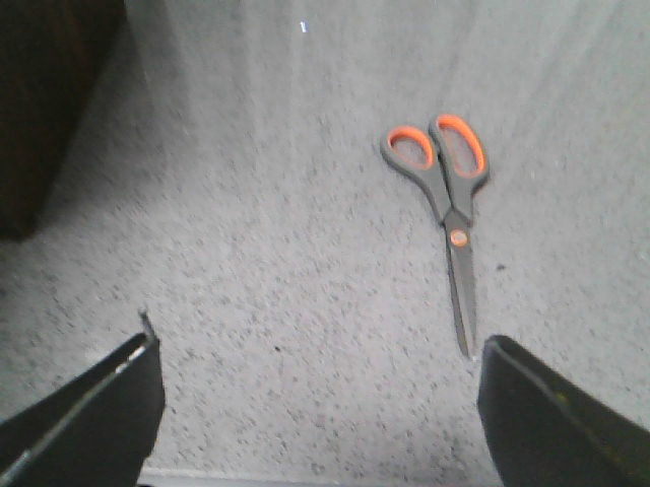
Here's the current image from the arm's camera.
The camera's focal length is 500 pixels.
(1) What's the approach distance from the fingertips to the scissors?
Solution: I'd say 24.6 centimeters.
(2) left or right of the gripper, the scissors?
Solution: Right, no doubt.
